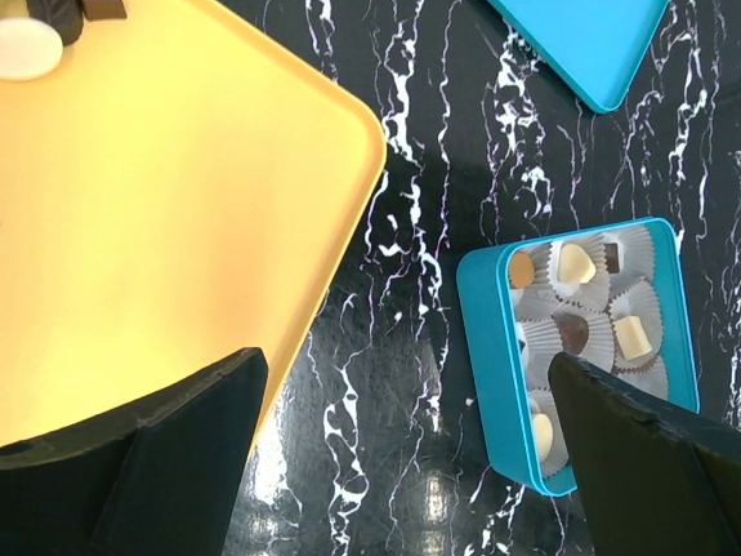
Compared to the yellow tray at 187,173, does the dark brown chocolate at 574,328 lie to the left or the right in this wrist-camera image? Right.
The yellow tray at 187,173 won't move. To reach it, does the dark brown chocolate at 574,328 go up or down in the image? Up.
